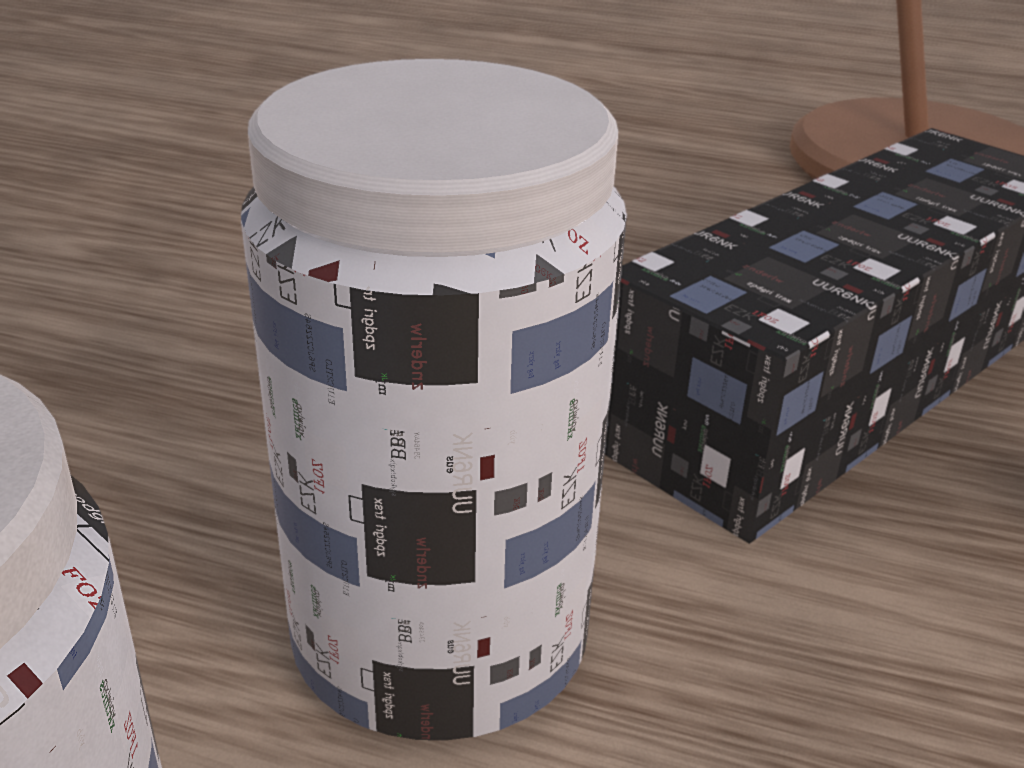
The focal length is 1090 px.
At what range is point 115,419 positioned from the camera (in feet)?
1.25

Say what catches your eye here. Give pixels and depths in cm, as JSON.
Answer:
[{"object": "box", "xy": [816, 326], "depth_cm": 31.4}]

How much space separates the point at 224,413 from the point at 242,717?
13.7 centimetres

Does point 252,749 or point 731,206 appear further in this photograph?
point 731,206

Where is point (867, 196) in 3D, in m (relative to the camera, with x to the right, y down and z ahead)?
(0.128, -0.067, 0.394)

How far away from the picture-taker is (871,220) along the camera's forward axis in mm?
376

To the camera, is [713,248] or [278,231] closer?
[278,231]

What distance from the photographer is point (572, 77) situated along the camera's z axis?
0.71 metres

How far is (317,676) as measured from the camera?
0.27m

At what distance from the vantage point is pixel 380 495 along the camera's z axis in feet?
0.74

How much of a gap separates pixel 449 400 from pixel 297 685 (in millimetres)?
115

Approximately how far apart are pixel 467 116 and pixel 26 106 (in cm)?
51.6

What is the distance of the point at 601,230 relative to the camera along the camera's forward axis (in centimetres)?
21.6

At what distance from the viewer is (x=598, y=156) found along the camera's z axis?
20.7 cm

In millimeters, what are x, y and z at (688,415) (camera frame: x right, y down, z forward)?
(54, 10, 335)

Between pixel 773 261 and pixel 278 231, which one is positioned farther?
pixel 773 261

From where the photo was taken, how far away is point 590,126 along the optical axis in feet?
0.71

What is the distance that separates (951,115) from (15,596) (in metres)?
0.60
